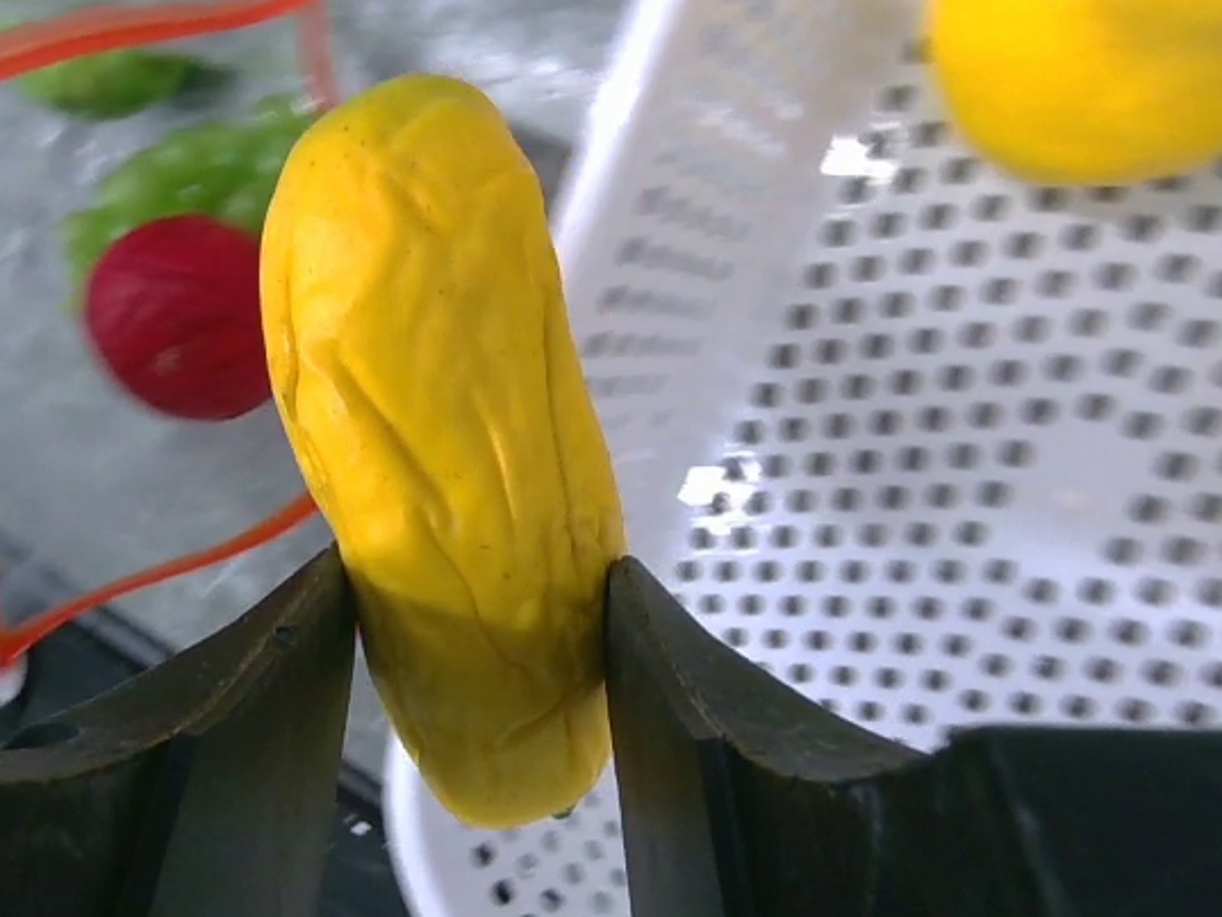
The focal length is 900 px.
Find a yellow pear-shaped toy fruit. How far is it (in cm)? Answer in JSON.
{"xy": [435, 408], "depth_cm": 12.2}
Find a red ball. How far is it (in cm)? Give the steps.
Position in the image: (171, 294)
Endpoints: (166, 218), (183, 418)
Span in the image = sqrt((183 - 166)^2 + (418 - 218)^2) = 201 px
True span ≈ 6.2 cm
Distance from the camera = focal length * true span / span in the image = 900 * 6.2 / 201 = 27.8 cm
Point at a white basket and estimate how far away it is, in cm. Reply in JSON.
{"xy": [936, 374], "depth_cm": 23.4}
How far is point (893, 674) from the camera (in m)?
0.252
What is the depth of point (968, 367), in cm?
23.0
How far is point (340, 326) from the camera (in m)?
0.119
